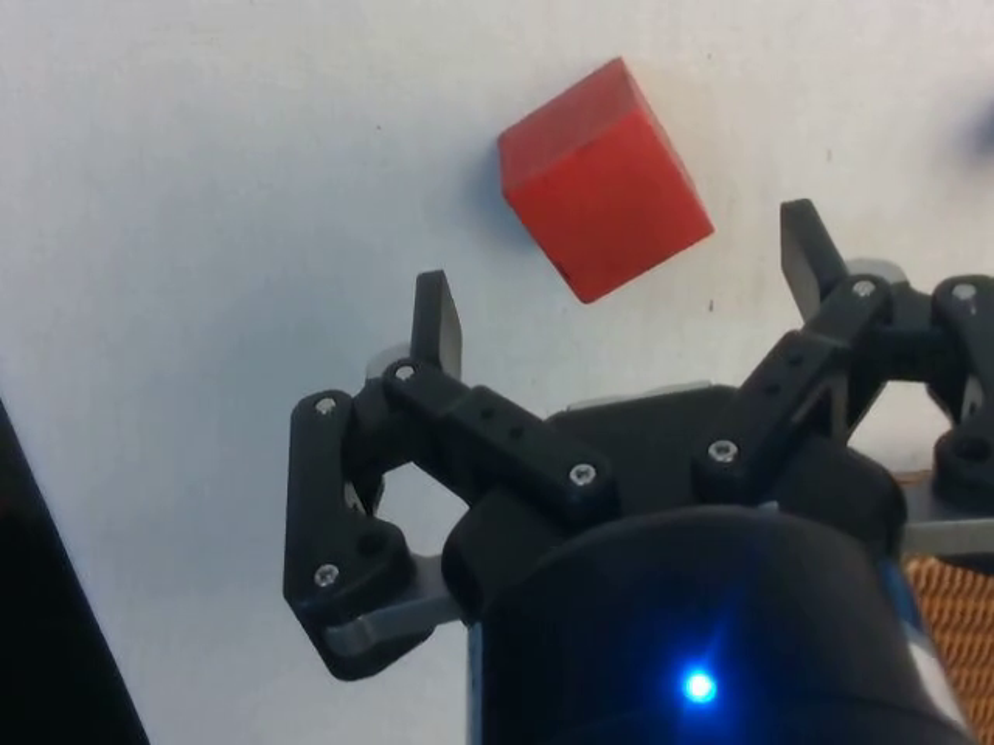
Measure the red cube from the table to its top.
approximately 5.5 cm
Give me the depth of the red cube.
approximately 28.1 cm
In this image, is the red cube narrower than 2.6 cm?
no
